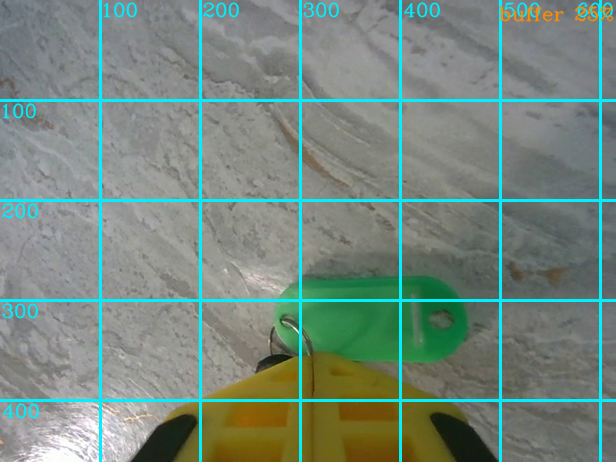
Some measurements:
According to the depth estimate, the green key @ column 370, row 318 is 9.4 centimetres from the camera.
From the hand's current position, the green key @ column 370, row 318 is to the right.
